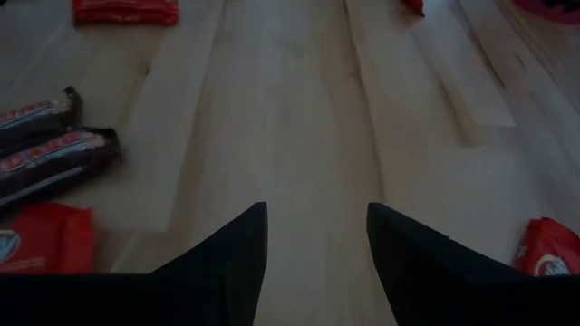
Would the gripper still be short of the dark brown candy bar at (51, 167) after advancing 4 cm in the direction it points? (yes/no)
Yes.
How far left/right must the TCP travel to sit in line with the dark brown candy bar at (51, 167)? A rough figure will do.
From here, 0.15 m left.
